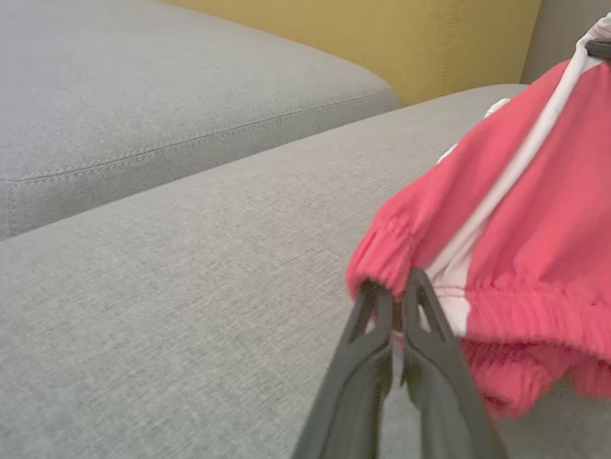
- In this picture, how far from the camera is point (452, 387)?
- Close to 2.6 inches.
- What is the direct line distance between point (0, 390) and point (284, 285)?
- Just about 4.1 inches.
- point (284, 285) further than 5 inches from cam
Return a boolean.
- True
